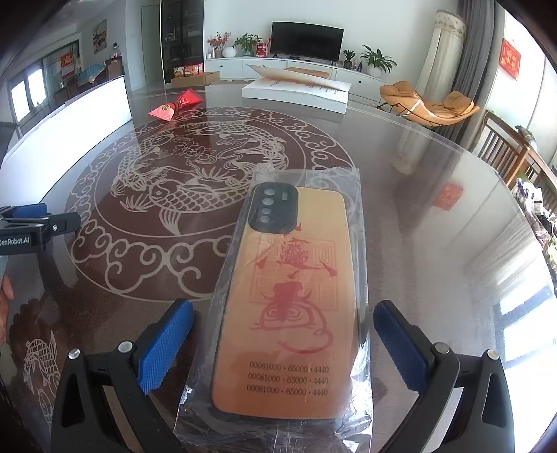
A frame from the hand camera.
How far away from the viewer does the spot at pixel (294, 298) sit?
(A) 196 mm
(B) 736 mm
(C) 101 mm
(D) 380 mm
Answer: C
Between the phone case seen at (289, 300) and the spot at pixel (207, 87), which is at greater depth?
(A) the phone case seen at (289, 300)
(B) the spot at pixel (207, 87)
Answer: B
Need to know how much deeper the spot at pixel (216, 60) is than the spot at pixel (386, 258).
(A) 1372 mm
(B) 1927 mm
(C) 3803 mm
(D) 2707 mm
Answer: B
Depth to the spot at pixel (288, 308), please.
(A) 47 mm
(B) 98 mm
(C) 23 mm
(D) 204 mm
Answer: B
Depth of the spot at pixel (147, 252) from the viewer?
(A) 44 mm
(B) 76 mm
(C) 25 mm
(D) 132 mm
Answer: D
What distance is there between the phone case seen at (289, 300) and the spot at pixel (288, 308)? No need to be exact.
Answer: 4 mm.
